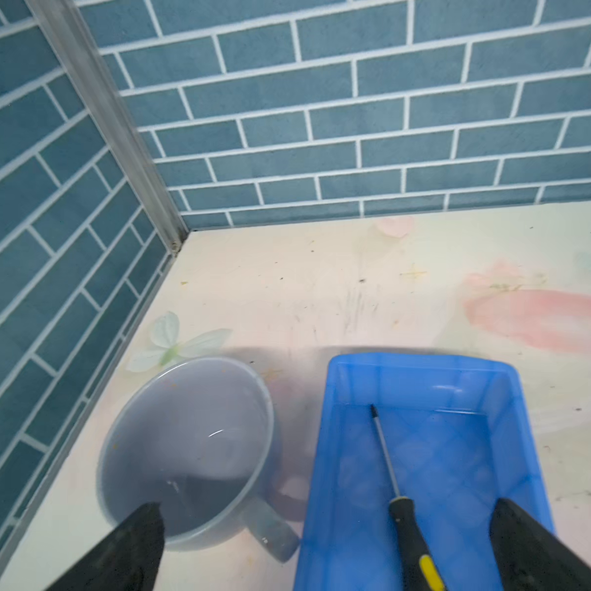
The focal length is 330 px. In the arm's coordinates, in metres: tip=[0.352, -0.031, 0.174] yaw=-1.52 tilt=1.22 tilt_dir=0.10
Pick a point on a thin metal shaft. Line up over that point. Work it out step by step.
Thin metal shaft: pixel (370, 405)
Spot straight below the gripper: (357, 572)
Gap right in the picture ≈ 0.018 m
Gap up in the picture ≈ 0.109 m
Picture right, in the arm's axes = (cos(yaw), sin(yaw)) = (cos(-1.52), sin(-1.52)) = (0.051, -0.999)
Picture up, in the arm's axes = (-sin(yaw), cos(yaw)) = (0.999, 0.051)
Move = gap right × picture right + gap up × picture up = 0.018 × (0.051, -0.999) + 0.109 × (0.999, 0.051) = (0.110, -0.012) m
Goal = tip + move = (0.352, -0.031) + (0.110, -0.012) = (0.462, -0.043) m
Length of the move = √(0.110² + (-0.012)²) = 0.111 m
Lined up already (within 0.02 m)? 0.111 ≥ 0.02, so no
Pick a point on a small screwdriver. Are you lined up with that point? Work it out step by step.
Small screwdriver: pixel (419, 571)
Spot straight below the gripper: (357, 572)
Gap right in the picture ≈ 0.038 m
Gap up in the picture ≈ -0.002 m
Picture right, in the arm's axes = (cos(yaw), sin(yaw)) = (cos(-1.52), sin(-1.52)) = (0.051, -0.999)
Picture up, in the arm's axes = (-sin(yaw), cos(yaw)) = (0.999, 0.051)
Move = gap right × picture right + gap up × picture up = 0.038 × (0.051, -0.999) + (-0.002) × (0.999, 0.051) = (0.000, -0.038) m
Goal = tip + move = (0.352, -0.031) + (0.000, -0.038) = (0.352, -0.069) m
Length of the move = √(0.000² + (-0.038)²) = 0.038 m
Lined up (within 0.02 m)? 0.038 ≥ 0.02, so no
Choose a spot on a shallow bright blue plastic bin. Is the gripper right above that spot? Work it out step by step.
Shallow bright blue plastic bin: pixel (449, 401)
Spot straight below the gripper: (357, 572)
Gap right in the picture ≈ 0.081 m
Gap up in the picture ≈ 0.102 m
Picture right, in the arm's axes = (cos(yaw), sin(yaw)) = (cos(-1.52), sin(-1.52)) = (0.051, -0.999)
Picture up, in the arm's axes = (-sin(yaw), cos(yaw)) = (0.999, 0.051)
Move = gap right × picture right + gap up × picture up = 0.081 × (0.051, -0.999) + 0.102 × (0.999, 0.051) = (0.106, -0.076) m
Goal = tip + move = (0.352, -0.031) + (0.106, -0.076) = (0.458, -0.107) m
Length of the move = √(0.106² + (-0.076)²) = 0.130 m
Lined up (within 0.02 m)? 0.130 ≥ 0.02, so no
